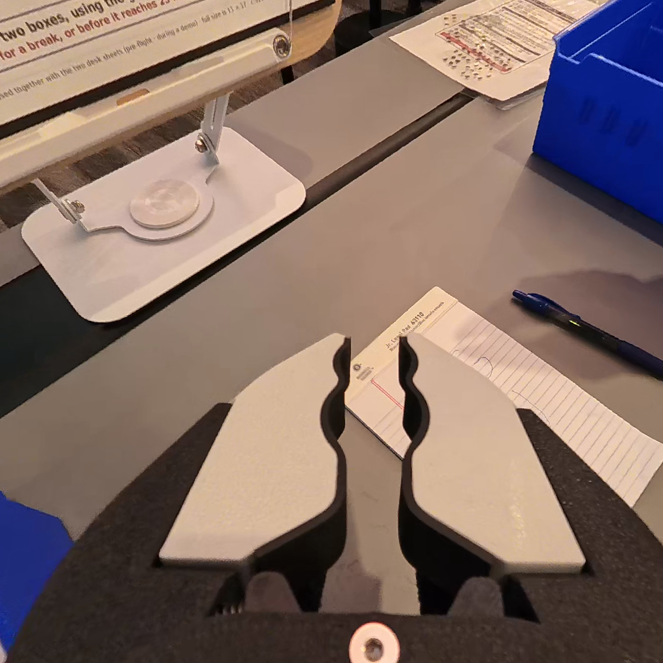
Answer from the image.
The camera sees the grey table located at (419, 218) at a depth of 15.1 in.
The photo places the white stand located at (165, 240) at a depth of 15.5 in.
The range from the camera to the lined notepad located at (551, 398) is 10.7 in.
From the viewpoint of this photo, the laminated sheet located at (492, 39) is 21.2 in away.
